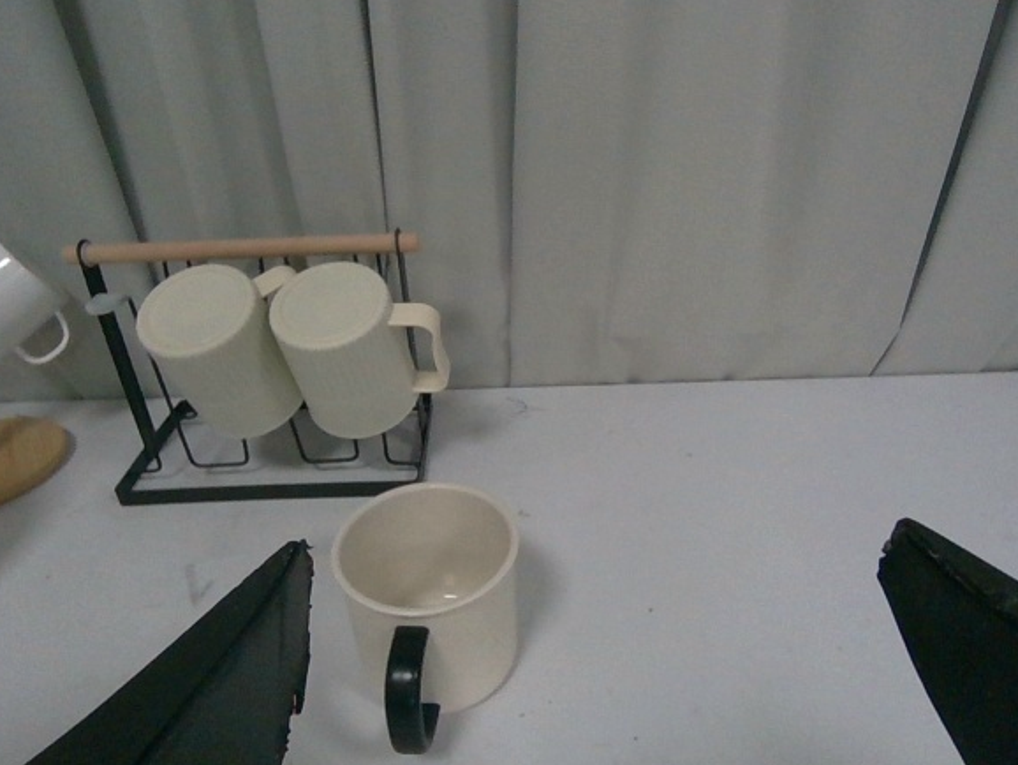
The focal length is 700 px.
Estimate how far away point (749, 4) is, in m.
0.459
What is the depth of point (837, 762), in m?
0.339
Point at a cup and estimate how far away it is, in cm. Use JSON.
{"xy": [423, 563], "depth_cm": 42.6}
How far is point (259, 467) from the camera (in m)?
0.539
